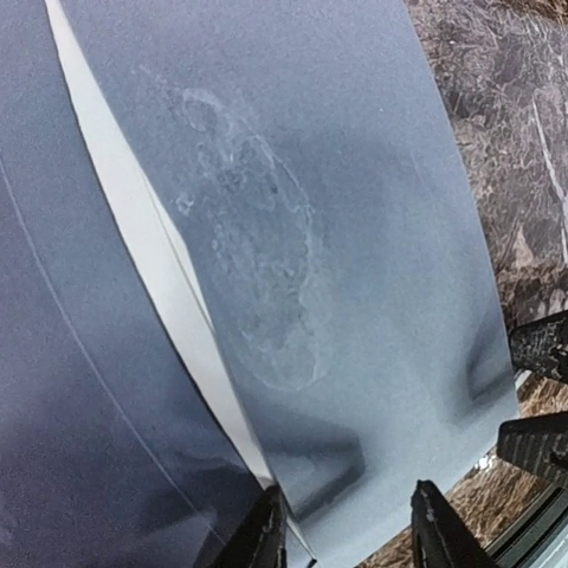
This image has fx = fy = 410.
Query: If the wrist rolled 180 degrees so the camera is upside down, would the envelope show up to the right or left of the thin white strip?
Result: left
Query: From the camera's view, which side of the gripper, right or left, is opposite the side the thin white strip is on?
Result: right
